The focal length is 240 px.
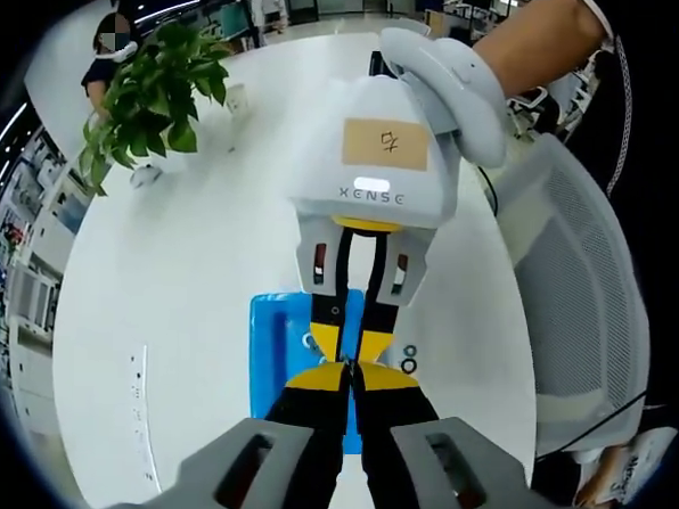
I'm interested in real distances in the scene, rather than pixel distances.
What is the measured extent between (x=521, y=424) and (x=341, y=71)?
0.974 m

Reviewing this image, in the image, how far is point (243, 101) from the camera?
50.8 centimetres

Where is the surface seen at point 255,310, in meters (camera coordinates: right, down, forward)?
(-0.090, 0.059, 0.242)

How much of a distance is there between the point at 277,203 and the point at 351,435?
0.342 meters

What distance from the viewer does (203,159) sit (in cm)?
46.6

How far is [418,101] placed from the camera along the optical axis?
0.064 meters

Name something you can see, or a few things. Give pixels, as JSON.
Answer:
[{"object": "mesh chair", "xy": [586, 287]}]

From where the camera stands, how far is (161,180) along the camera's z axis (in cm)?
46.2

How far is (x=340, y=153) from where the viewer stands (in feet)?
0.220

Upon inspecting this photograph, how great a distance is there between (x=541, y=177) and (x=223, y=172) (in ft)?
1.878

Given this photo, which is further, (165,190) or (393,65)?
(165,190)

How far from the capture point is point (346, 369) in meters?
0.114

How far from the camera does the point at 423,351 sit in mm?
253

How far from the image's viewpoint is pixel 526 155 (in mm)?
262

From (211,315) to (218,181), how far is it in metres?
0.268

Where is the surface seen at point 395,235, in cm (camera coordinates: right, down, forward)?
(3.3, -1.2, 14.0)

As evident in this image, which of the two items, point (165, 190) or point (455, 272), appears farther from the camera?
point (165, 190)

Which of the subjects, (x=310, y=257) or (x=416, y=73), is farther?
(x=310, y=257)
